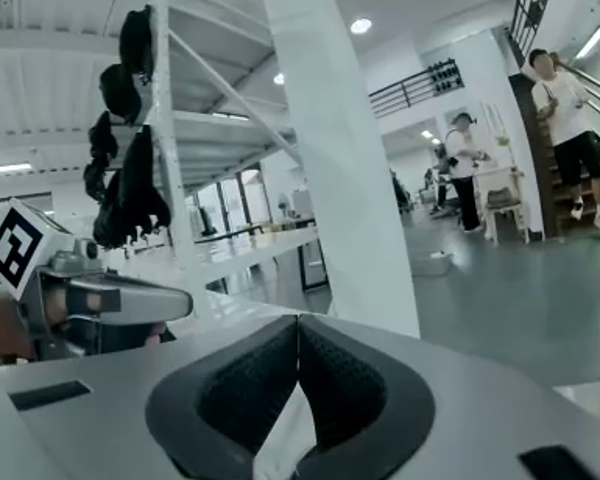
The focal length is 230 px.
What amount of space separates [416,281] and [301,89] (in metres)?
1.709

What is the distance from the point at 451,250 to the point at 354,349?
2668 mm

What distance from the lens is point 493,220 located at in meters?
2.030

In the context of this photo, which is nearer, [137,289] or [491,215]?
[137,289]

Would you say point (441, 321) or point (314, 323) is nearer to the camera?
point (314, 323)

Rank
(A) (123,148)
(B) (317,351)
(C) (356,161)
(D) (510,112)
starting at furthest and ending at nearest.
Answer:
(D) (510,112)
(A) (123,148)
(C) (356,161)
(B) (317,351)

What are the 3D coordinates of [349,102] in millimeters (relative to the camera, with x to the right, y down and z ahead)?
(166, -449, 679)

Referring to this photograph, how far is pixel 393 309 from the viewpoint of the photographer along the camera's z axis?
31.55 inches

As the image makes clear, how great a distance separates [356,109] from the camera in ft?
2.325

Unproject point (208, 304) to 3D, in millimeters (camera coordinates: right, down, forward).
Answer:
(-217, 158, 549)

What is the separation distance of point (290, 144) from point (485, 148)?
106.24 inches

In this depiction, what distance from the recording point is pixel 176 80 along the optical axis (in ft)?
2.762

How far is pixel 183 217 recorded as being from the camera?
1.675 feet

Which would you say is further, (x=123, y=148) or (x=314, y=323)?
(x=123, y=148)

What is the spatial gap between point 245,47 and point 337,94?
49.8cm

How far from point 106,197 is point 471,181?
336.6cm

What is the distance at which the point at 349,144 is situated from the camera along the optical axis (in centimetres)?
68.3

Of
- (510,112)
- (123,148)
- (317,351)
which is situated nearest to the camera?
(317,351)

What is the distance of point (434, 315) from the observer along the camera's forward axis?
1.309 m

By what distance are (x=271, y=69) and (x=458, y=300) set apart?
68.44 inches

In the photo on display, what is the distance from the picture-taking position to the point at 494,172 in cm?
198.5

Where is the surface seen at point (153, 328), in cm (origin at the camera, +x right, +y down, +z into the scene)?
(-13.1, 8.4, 19.5)

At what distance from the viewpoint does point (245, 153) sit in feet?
3.400
